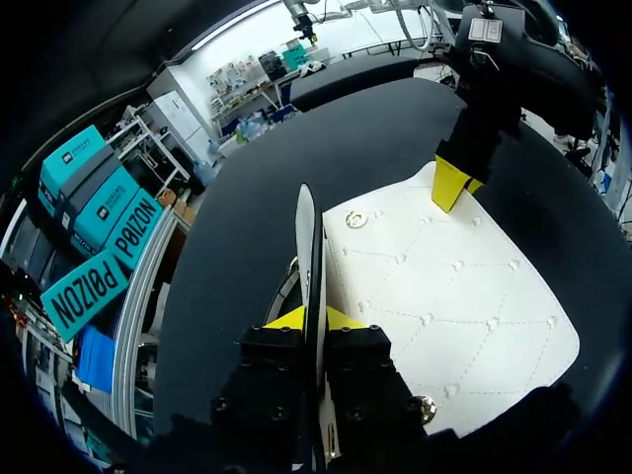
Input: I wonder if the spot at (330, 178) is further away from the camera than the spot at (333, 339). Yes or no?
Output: Yes
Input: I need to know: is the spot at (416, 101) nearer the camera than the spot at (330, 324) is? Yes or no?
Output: No
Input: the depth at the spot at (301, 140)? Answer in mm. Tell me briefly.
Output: 443 millimetres from the camera.
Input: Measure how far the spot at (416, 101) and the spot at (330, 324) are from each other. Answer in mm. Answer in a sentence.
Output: My estimate is 484 millimetres.
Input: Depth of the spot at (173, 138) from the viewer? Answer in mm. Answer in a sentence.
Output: I'd estimate 3163 millimetres.
